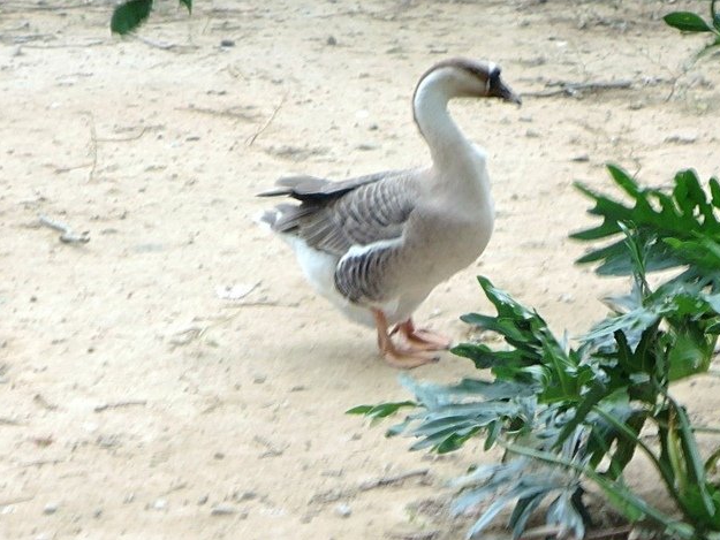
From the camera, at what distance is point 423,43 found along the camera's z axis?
14.8 metres

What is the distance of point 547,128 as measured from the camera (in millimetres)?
12488

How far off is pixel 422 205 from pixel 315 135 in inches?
143

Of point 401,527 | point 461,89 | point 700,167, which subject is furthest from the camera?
point 700,167

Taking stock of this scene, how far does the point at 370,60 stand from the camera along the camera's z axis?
1437 cm

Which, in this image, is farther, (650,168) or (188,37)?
(188,37)

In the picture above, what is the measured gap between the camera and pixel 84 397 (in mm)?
8406

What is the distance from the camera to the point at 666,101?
13.0 metres

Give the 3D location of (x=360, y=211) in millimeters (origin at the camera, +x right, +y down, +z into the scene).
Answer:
(0, -188, 9243)

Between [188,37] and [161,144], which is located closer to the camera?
[161,144]

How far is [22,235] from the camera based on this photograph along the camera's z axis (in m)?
10.7

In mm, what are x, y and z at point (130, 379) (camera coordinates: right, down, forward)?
(-685, 327, 8653)

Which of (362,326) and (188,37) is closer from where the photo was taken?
(362,326)

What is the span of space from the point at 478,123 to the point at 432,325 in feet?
10.1

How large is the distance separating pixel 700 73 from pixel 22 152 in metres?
3.46

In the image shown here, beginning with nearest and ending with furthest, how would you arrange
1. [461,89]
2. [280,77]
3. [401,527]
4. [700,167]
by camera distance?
[401,527], [461,89], [700,167], [280,77]

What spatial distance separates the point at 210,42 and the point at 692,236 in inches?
326

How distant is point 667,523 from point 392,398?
2658 mm

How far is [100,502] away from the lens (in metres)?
7.24

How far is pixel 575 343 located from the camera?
8499mm

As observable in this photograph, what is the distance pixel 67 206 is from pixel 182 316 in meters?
1.81

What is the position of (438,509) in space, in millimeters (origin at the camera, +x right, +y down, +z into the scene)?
(190, 580, 7000)

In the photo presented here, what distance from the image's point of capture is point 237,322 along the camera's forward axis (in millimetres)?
9482
